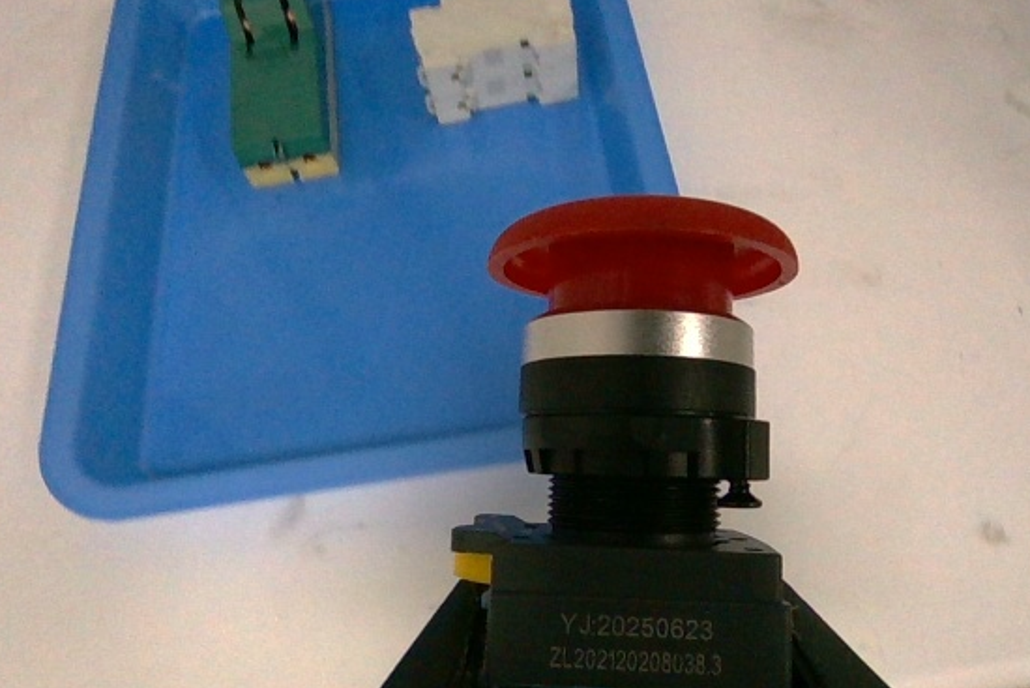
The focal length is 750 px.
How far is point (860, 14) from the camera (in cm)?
39.5
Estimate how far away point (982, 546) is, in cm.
27.7
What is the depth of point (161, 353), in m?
0.333
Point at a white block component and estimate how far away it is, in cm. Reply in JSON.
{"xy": [497, 45], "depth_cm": 34.7}
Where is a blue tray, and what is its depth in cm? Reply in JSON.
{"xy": [309, 336], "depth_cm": 33.0}
